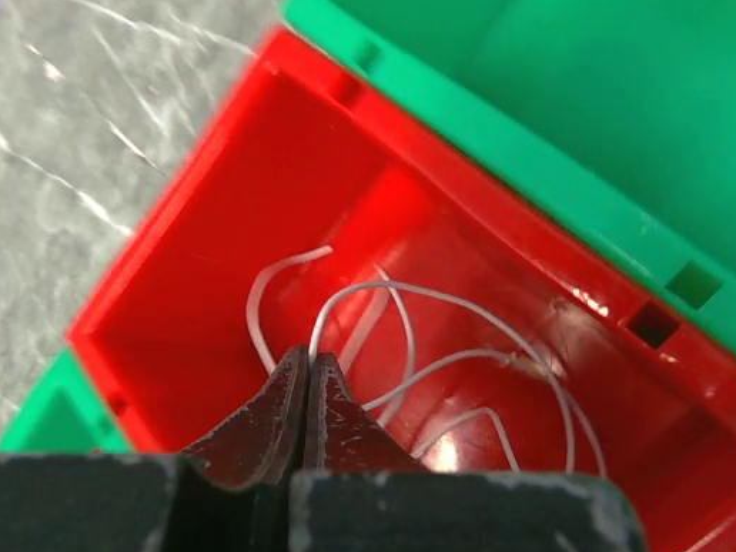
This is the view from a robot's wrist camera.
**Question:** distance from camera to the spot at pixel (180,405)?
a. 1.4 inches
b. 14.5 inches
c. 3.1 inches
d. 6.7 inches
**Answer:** d. 6.7 inches

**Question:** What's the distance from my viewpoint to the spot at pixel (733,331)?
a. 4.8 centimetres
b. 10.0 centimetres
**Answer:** b. 10.0 centimetres

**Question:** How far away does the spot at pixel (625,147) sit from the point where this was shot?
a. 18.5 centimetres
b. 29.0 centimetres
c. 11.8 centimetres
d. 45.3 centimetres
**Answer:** a. 18.5 centimetres

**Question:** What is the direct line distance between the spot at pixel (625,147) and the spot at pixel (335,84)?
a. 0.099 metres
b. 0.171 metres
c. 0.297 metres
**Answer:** a. 0.099 metres

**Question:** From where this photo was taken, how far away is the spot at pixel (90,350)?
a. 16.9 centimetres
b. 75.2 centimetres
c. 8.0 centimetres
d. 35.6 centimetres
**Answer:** a. 16.9 centimetres

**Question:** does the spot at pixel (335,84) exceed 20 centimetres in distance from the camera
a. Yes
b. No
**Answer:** b. No

